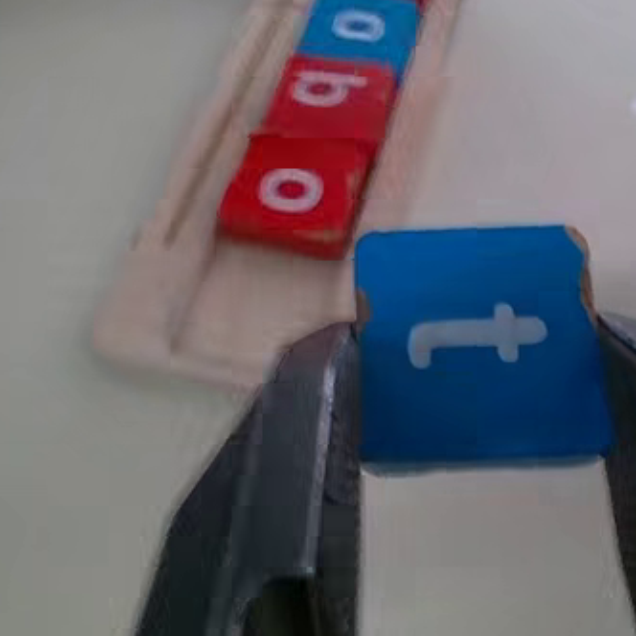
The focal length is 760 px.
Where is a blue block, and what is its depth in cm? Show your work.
Position in the image: (353, 23)
Edges: (312, 15), (414, 42)
Apparent size = sqrt((414 - 312)**2 + (42 - 15)**2) = 106 px
Actual size ~ 3.2 cm
Depth = focal length * actual size / apparent size = 760 * 3.2 / 106 = 22.9 cm
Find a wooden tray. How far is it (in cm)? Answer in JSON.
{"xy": [200, 305], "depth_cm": 18.1}
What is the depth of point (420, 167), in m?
0.209
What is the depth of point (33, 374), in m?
0.165
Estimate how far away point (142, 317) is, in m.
0.177
